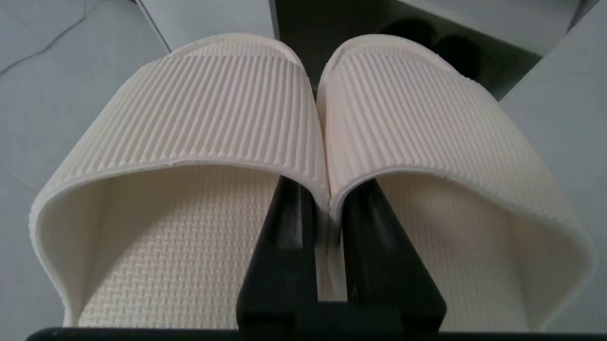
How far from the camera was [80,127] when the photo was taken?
991 millimetres

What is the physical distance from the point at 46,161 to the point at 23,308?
0.42m

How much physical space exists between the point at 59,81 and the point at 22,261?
0.62 m

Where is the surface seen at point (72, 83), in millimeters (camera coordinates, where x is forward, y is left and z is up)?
(1079, 802, 294)

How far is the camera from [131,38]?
113.7 centimetres

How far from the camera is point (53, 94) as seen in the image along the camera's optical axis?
1.06 m

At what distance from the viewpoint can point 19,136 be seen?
1.00m

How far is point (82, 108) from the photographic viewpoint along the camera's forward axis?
1.03m

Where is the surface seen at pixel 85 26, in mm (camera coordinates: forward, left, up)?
(1183, 828, 546)

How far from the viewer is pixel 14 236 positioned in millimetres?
869

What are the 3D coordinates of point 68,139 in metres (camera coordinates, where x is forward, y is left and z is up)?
(0.975, 0.737, 0.088)

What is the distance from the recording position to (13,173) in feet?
3.08

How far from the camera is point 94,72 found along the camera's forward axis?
109.0 centimetres

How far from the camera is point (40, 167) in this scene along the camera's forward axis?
945 mm
